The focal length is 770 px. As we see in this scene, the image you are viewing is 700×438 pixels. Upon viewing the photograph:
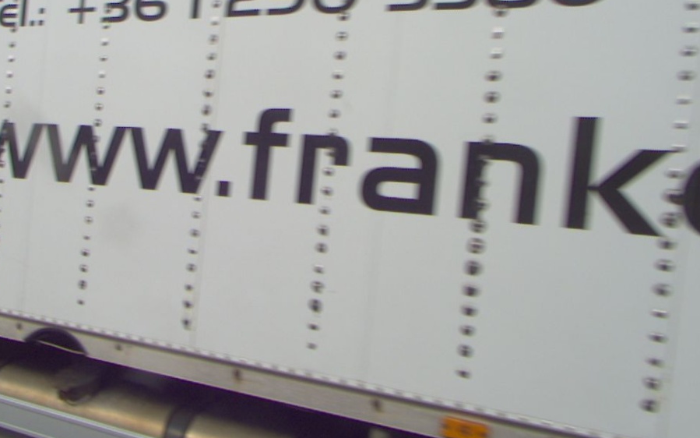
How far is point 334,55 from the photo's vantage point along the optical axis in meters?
2.12

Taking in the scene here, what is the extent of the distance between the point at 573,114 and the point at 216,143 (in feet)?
3.04

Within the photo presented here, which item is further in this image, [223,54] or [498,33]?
[223,54]

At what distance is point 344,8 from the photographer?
206cm

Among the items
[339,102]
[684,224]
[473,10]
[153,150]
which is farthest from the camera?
[153,150]

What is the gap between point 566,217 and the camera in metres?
1.92

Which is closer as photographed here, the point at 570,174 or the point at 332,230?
the point at 570,174

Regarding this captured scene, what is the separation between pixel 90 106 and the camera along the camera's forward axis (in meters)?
2.39

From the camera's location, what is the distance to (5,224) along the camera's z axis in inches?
96.9

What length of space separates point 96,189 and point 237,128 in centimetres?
52

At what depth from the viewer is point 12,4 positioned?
2483 millimetres

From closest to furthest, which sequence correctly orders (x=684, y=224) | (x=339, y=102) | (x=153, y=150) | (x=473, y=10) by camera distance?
1. (x=684, y=224)
2. (x=473, y=10)
3. (x=339, y=102)
4. (x=153, y=150)

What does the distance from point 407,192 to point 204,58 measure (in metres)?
0.71

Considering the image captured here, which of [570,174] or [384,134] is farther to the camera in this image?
[384,134]

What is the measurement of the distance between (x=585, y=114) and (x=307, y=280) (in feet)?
2.58

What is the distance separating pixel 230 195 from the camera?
2215 mm

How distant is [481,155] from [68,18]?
1.41 m

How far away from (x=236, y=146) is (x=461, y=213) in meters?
0.65

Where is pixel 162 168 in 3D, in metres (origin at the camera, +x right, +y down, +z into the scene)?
(-0.55, -0.14, 2.20)

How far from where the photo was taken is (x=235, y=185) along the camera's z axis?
2203mm

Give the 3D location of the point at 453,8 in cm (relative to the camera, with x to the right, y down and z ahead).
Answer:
(25, -50, 200)

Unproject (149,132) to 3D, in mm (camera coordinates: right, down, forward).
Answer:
(-609, -255, 2280)

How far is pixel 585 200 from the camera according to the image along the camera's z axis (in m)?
1.89
